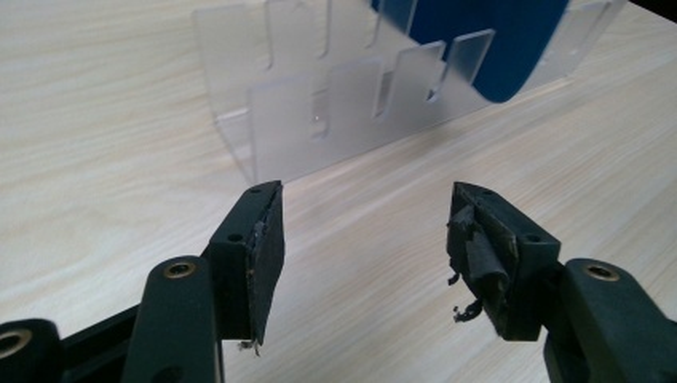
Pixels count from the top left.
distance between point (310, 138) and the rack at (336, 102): 2.2 cm
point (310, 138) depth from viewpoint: 17.6 cm
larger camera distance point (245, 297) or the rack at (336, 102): The rack at (336, 102)
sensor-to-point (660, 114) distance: 28.5 cm
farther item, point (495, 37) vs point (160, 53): Point (160, 53)
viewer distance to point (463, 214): 9.6 cm
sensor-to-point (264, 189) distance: 9.8 cm
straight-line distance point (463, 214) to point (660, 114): 30.7 cm
